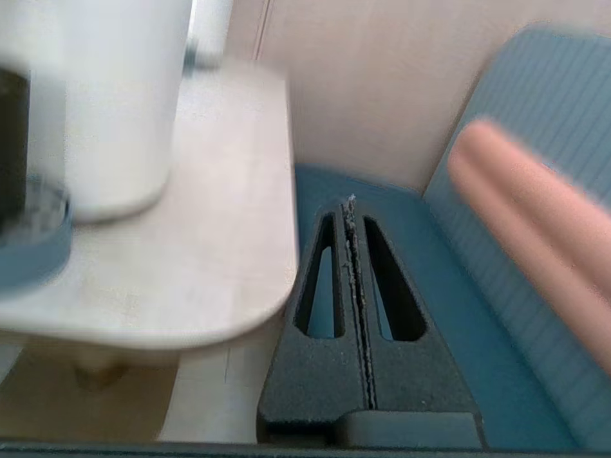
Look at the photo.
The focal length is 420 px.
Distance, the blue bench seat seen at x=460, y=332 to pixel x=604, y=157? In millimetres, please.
468mm

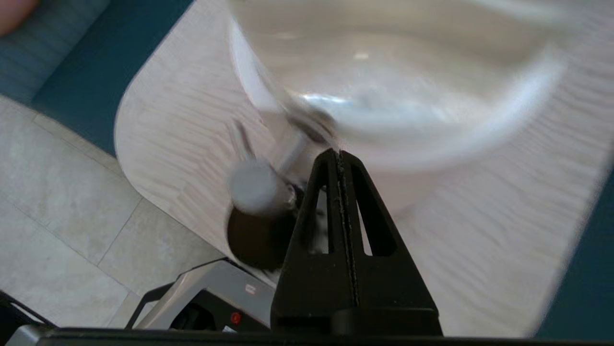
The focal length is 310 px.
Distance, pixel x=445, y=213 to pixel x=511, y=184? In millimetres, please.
85mm

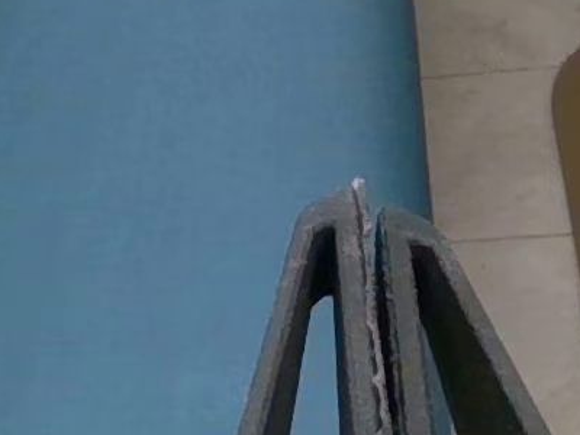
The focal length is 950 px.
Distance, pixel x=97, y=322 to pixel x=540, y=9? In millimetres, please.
966mm

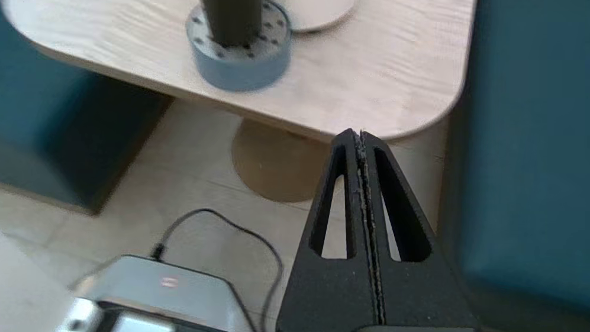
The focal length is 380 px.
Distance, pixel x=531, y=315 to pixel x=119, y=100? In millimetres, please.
1087mm

